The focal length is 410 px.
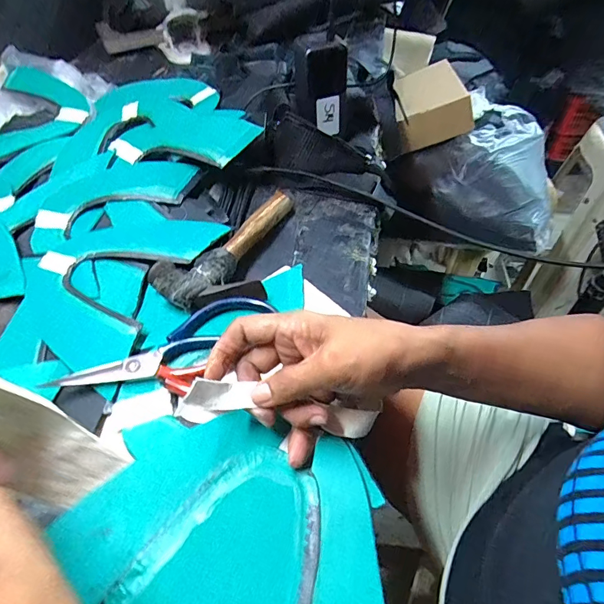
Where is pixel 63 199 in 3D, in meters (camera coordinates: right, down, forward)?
(-0.282, -0.122, 0.482)

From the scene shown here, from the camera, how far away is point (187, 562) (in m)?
0.235

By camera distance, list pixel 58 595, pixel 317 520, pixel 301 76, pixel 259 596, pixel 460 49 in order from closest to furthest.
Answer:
pixel 58 595 → pixel 259 596 → pixel 317 520 → pixel 301 76 → pixel 460 49

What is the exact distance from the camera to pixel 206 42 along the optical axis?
0.801 m

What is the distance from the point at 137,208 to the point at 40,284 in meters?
0.129

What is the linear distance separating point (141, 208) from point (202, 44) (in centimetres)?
52.5

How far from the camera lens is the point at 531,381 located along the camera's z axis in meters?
0.295

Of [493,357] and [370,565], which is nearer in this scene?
[370,565]

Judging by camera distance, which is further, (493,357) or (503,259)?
(503,259)

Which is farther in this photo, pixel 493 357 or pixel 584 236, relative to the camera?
pixel 584 236

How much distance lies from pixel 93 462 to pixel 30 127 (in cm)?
52.8

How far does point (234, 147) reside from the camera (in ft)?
1.558

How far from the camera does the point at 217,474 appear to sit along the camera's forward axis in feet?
0.863

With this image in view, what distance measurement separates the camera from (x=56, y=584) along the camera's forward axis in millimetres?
163

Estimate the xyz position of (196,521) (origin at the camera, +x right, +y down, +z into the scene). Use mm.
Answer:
(-64, 132, 246)

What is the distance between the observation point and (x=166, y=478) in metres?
0.261

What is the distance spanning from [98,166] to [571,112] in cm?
170.5

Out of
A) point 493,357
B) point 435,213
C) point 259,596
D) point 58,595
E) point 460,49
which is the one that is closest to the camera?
point 58,595

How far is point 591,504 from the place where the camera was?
195 millimetres

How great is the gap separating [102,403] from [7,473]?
0.093 metres

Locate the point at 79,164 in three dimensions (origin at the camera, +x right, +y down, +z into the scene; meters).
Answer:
(-0.278, -0.172, 0.510)

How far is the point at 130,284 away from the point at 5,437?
198 mm

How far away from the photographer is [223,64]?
0.714 metres
